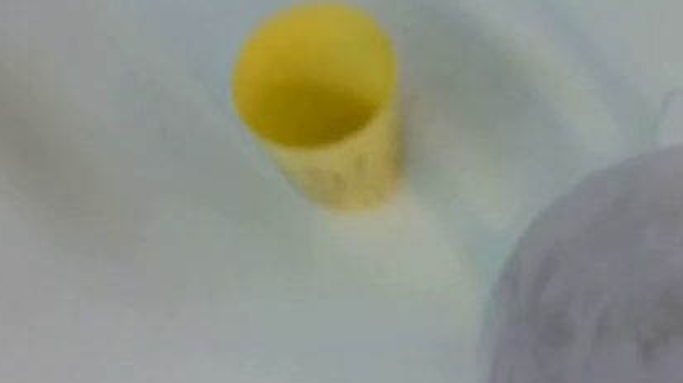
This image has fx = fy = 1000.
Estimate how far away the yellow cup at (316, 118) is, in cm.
49.2
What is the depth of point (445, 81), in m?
0.553
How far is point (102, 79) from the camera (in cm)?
57.9
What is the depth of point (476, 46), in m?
0.558
